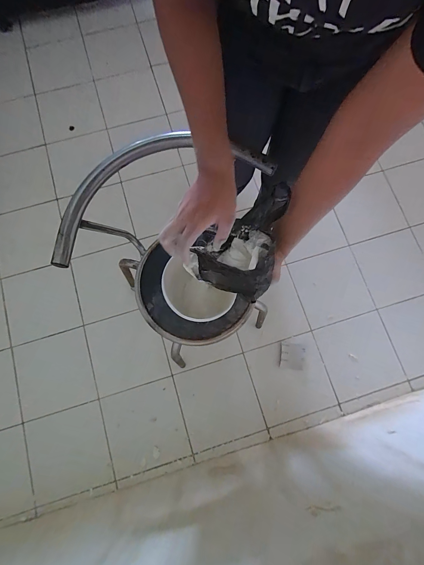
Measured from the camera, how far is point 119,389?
1166mm

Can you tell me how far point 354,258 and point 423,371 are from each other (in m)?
0.567

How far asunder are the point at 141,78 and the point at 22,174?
0.866 metres

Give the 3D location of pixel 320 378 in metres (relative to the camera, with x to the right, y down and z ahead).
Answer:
(0.461, 0.408, 1.196)

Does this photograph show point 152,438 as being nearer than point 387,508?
No

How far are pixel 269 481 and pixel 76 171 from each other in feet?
5.129

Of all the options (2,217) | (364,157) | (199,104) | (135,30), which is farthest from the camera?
(135,30)

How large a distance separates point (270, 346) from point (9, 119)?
6.012ft

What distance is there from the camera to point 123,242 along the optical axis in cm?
130.4

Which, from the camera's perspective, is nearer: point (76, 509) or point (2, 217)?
point (76, 509)

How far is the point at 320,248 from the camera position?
1.343 m

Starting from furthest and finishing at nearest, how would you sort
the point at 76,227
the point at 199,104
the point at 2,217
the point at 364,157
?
the point at 2,217, the point at 76,227, the point at 199,104, the point at 364,157

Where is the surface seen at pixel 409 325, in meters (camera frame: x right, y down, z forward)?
(0.903, 0.198, 1.291)

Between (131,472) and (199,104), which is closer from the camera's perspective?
(199,104)

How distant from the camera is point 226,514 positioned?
732mm

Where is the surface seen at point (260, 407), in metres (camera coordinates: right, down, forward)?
(0.200, 0.512, 1.158)

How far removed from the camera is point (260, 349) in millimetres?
1207

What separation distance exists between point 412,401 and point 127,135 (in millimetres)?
1838

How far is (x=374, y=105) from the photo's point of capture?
0.299 metres

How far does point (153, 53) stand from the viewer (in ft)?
5.303

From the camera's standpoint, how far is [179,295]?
72.1 centimetres

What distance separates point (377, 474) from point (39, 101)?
7.314 feet

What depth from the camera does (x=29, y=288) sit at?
136.2 centimetres
